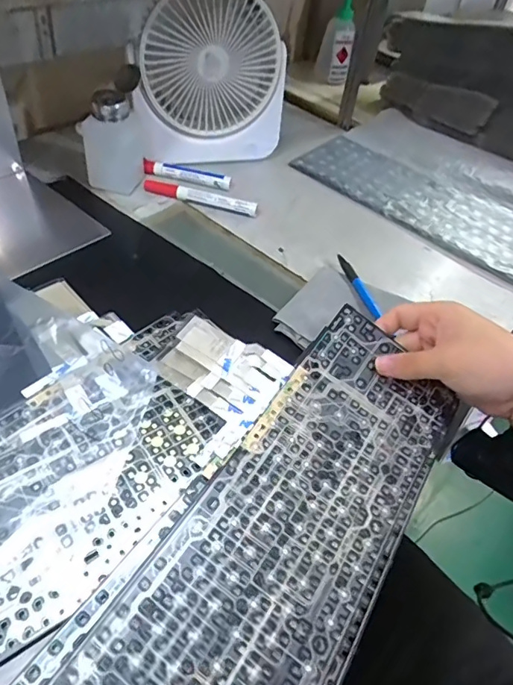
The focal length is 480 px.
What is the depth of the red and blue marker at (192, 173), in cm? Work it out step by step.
Edge pixels: (143, 165), (230, 184)
Real size parallel to the image plane ≈ 11.2 cm
Size in the image = √((230 − 143)² + (184 − 165)²) = 89 px
Distance from the camera = focal length × real size ÷ size in the image = 480 × 11.2 ÷ 89 = 60.4 cm
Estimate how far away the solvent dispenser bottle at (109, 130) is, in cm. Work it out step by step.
Edge pixels: (124, 65), (129, 194)
Real size parallel to the image plane ≈ 14.9 cm
Size in the image = √((129 − 124)² + (194 − 65)²) = 129 px
Distance from the camera = focal length × real size ÷ size in the image = 480 × 14.9 ÷ 129 = 55.4 cm
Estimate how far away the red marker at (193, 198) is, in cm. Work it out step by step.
Edge pixels: (143, 183), (256, 211)
Real size parallel to the image plane ≈ 14.0 cm
Size in the image = √((256 − 143)² + (211 − 183)²) = 116 px
Distance from the camera = focal length × real size ÷ size in the image = 480 × 14.0 ÷ 116 = 57.9 cm
